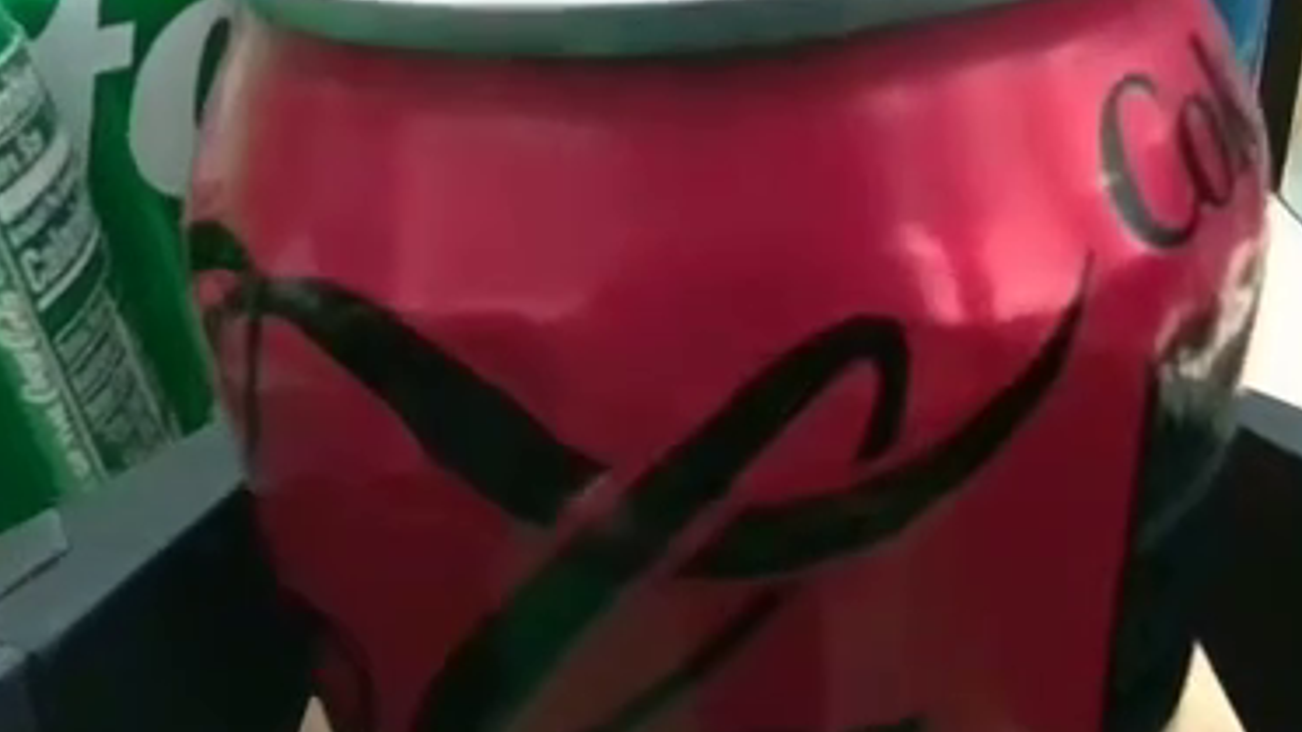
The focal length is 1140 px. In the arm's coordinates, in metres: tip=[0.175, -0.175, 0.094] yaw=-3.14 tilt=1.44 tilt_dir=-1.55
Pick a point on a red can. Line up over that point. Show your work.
Red can: at (712, 236)
Spot straight below the gripper: (779, 425)
Gap right in the picture ≈ -0.004 m
Gap up in the picture ≈ -0.040 m (measured parallel to the ground, though from here the point appears above the landing spot)
Picture right, in the arm's axes = (cos(yaw), sin(yaw)) = (cos(-3.14), sin(-3.14)) = (-1.000, -0.002)
Picture up, in the arm's axes = (-sin(yaw), cos(yaw)) = (0.002, -1.000)
Move = gap right × picture right + gap up × picture up = -0.004 × (-1.000, -0.002) + (-0.040) × (0.002, -1.000) = (0.004, 0.040) m
Goal = tip + move = (0.175, -0.175) + (0.004, 0.040) = (0.179, -0.135) m
Distance to move = √(0.004² + 0.040²) = 0.040 m
Lined up already (within 0.02 m)? 0.040 ≥ 0.02, so no
